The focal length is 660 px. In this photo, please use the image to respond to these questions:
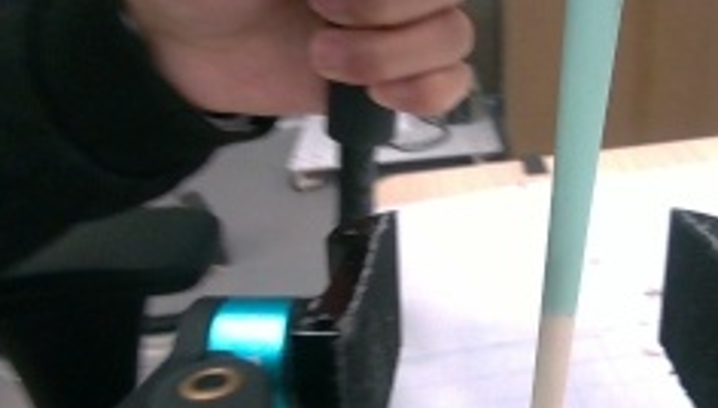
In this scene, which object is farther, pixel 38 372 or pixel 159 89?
pixel 38 372

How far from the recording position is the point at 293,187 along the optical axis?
7.631 ft

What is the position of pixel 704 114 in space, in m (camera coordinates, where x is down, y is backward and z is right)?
(-0.286, -1.955, 1.085)

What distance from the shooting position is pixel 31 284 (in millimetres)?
416

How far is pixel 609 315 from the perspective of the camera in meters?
0.37

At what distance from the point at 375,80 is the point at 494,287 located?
243 millimetres

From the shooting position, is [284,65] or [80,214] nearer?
[284,65]

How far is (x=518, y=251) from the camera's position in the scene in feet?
1.47

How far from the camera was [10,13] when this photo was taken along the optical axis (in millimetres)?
268

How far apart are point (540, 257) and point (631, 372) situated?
129 mm

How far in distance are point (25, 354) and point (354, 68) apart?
0.35 meters

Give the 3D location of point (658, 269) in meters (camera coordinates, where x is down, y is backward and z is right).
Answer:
(0.042, -0.402, 0.193)

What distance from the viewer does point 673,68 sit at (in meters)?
1.89

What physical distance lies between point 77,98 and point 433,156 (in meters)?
2.00

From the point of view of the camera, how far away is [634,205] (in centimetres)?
48.4

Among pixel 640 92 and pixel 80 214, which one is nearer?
pixel 80 214

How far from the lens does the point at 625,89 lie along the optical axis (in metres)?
1.93

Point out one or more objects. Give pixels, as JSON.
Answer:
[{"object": "spatula", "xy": [579, 214]}]
